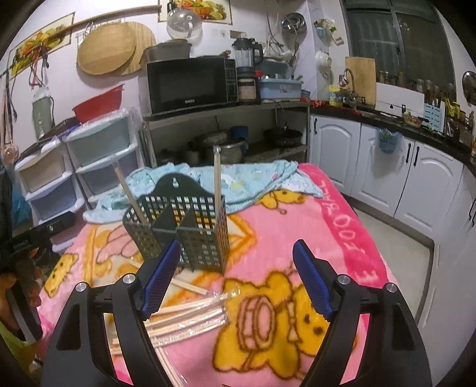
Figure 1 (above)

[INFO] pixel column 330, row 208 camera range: 42 cm
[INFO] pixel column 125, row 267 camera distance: 31 cm
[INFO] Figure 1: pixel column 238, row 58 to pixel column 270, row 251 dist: 105 cm
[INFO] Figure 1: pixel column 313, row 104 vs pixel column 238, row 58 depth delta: 33 cm
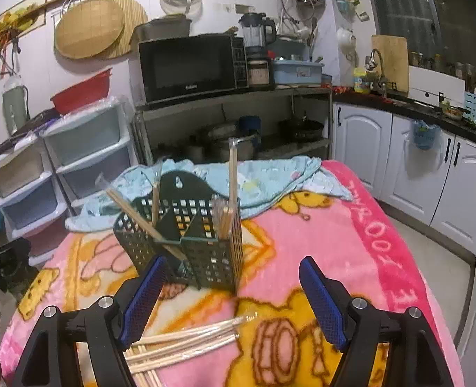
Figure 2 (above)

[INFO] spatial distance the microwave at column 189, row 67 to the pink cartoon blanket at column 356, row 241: 80 cm
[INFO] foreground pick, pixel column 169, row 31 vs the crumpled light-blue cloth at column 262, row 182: the crumpled light-blue cloth at column 262, row 182
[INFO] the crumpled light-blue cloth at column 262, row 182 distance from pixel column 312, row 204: 13 cm
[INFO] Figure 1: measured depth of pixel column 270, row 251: 34 cm
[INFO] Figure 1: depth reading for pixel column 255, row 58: 86 cm
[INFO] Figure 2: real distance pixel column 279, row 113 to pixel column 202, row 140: 72 cm
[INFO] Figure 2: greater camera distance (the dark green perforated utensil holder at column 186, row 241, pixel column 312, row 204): pixel column 312, row 204
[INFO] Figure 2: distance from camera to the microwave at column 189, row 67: 72 cm
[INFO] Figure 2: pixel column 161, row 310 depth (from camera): 27 cm
